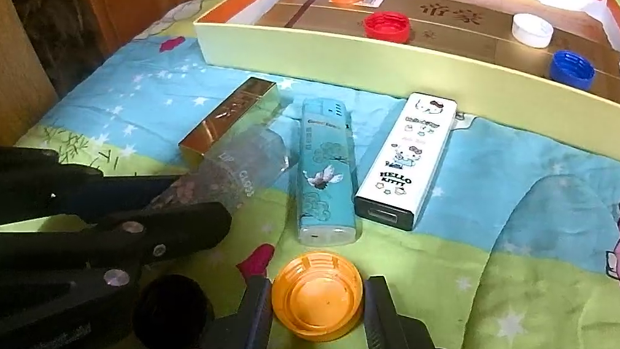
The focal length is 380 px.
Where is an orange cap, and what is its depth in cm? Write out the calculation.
Location: (318, 290)
Opposite edges: (317, 251), (317, 341)
Size in pixels = 341 - 251 = 90 px
True size ≈ 3.0 cm
Depth = focal length · true size / size in pixels = 380 · 3.0 / 90 = 12.7 cm
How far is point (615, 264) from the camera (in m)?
0.12
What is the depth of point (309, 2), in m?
0.28
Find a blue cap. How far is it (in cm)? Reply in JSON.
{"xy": [567, 68], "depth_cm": 19.3}
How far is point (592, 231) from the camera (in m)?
0.13
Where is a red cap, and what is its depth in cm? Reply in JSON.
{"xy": [390, 27], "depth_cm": 23.8}
